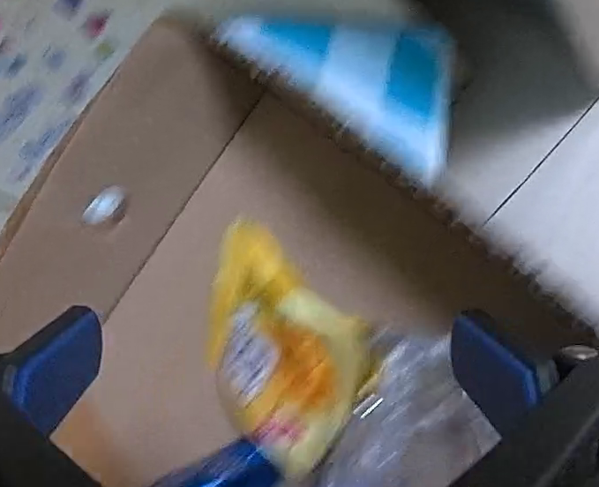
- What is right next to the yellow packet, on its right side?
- Crumpled clear plastic
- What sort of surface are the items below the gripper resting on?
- They are resting on plain brown cardboard, which looks like the inside of a box.
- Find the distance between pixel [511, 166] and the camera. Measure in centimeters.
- 50.5 cm
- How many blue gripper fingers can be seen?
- Two
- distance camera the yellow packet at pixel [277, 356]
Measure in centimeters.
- 21.8 cm
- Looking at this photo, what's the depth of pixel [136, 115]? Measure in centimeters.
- 27.0 cm
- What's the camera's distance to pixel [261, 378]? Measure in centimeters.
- 22.4 cm
